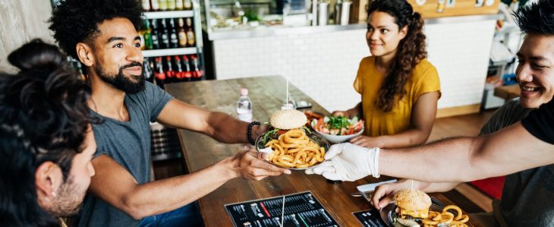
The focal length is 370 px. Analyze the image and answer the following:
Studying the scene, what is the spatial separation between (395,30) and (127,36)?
158 cm

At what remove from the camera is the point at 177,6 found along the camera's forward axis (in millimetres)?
4004

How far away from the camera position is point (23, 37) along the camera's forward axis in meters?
2.33

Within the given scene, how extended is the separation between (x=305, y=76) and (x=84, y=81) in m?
3.82

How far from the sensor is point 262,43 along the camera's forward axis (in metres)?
4.41

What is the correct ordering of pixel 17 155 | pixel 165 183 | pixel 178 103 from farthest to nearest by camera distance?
pixel 178 103, pixel 165 183, pixel 17 155

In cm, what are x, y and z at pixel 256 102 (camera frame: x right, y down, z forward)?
(-16, -8, 286)

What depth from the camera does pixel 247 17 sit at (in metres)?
4.81

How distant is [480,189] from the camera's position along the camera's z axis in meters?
3.40

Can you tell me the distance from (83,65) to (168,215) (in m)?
0.95

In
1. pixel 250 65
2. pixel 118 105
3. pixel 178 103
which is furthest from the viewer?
pixel 250 65

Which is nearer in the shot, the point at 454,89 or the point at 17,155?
the point at 17,155

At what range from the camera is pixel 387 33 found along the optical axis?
7.78 ft

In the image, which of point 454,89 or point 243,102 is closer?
point 243,102

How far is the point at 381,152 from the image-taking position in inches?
62.2

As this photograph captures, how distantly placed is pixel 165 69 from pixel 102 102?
8.51 feet

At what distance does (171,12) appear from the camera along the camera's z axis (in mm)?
3861

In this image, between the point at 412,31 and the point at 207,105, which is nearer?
the point at 412,31

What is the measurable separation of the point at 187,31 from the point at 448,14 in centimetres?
332

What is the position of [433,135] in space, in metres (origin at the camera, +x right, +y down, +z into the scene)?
(1.95, 0.27, 4.66)

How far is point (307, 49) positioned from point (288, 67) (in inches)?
12.7

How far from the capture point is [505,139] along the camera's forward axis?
1399 mm

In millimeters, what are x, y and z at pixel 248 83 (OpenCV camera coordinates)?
(-257, -274, 3377)
